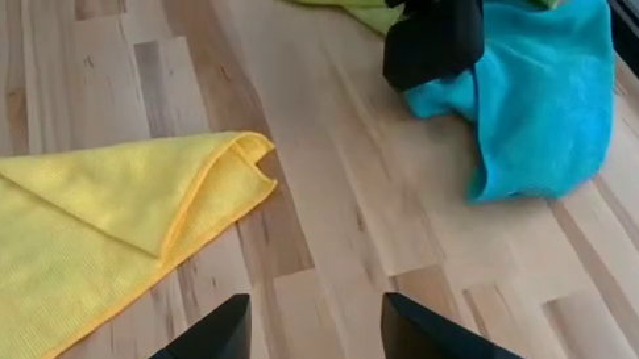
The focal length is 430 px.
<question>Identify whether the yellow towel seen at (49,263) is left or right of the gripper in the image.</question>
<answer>left</answer>
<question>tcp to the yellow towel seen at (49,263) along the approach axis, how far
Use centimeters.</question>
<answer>15.4 cm</answer>
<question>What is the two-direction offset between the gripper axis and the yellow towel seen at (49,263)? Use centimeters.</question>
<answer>left: 15.9 cm / down: 5.6 cm</answer>
